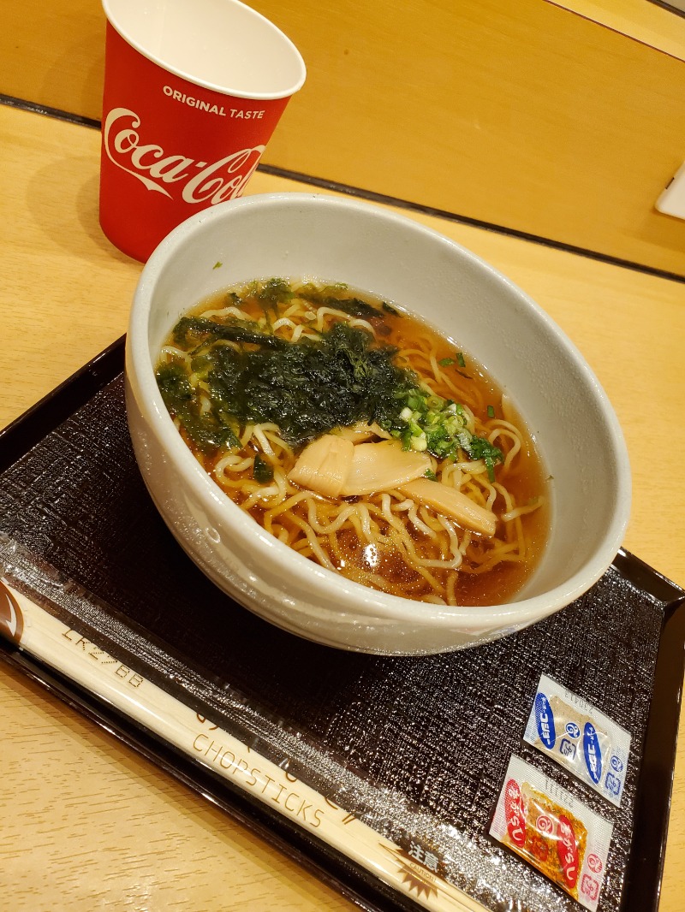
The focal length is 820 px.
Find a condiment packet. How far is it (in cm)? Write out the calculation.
Pixel: (579, 737)
Edges: (536, 693), (623, 784)
Size in pixels = √((623 − 536)² + (784 − 693)²) = 126 px
Physical size ≈ 4.5 cm
Depth = focal length × physical size / size in pixels = 820 × 4.5 / 126 = 29.3 cm
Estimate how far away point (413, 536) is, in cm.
31.7
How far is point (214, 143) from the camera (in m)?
0.336
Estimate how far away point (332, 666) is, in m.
0.271
